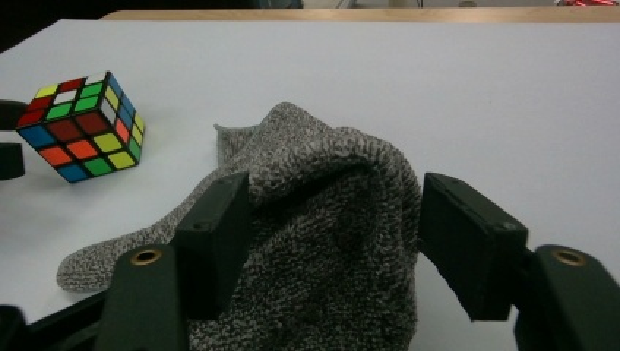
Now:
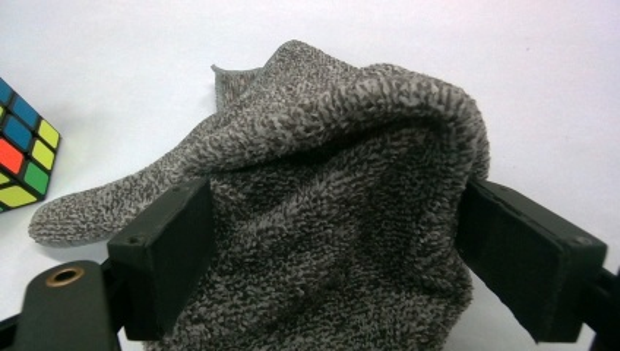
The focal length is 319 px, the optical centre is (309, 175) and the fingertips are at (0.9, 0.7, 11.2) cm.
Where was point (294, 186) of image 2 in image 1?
[274, 231]
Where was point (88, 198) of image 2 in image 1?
[107, 249]
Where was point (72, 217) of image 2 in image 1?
[94, 268]
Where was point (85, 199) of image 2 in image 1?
[105, 251]
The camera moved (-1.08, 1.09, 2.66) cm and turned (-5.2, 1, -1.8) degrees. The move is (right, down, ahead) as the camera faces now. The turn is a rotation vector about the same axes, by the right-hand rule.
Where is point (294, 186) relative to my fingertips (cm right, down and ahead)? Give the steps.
Same point in image 1: (274, 231)
Lens distortion: small
Corrected for the turn = (274, 231) rotated by (5.2, -1, 1.8) degrees = (268, 200)
Parallax in x = 268 - 294 = -26 px
Pixels from centre = 268 - 309 = -41 px
Depth = (focal length * move right - pixels from centre * move ahead) / parallax = (319 * (-1.08) - (-41) * 2.66) / (-26) = (-344.52 - (-109.06)) / (-26) = -235.46 / (-26) = 9.1 cm
Right of the camera = (x - centre x) * depth / focal length = (294 - 309) * 9.1 / 319 = -0.4 cm
Down from the camera = (y - centre y) * depth / focal length = (186 - 175) * 9.1 / 319 = 0.3 cm
From the fingertips = (right, down, depth) - fingertips = (-0.4, 0.3, 9.1) - (0.9, 0.7, 11.2) = (-1.3, -0.4, -2.1) cm
Between the fingers? yes
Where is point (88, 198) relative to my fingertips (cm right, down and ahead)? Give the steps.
Same point in image 1: (107, 249)
Lens distortion: small, but the parallax is too slight for a reliable depth
Depth ~ 14.8 cm
Right of the camera ~ -10.4 cm
Down from the camera ~ 1.1 cm
From the fingertips = (right, down, depth) - fingertips = (-10.4, 1.1, 14.8) - (0.9, 0.7, 11.2) = (-11.3, 0.4, 3.6) cm
Between the fingers? no
